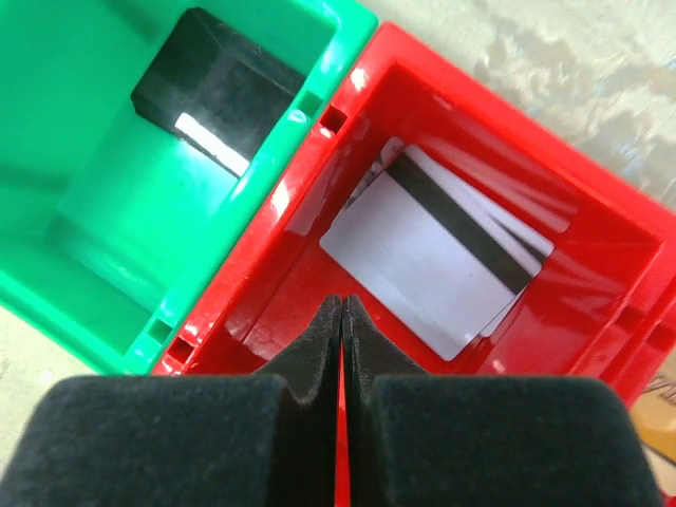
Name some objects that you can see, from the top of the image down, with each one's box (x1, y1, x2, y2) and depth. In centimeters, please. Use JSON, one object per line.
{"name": "green plastic bin", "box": [0, 0, 377, 374], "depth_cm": 21.6}
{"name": "red plastic bin", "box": [154, 24, 676, 405], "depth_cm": 13.4}

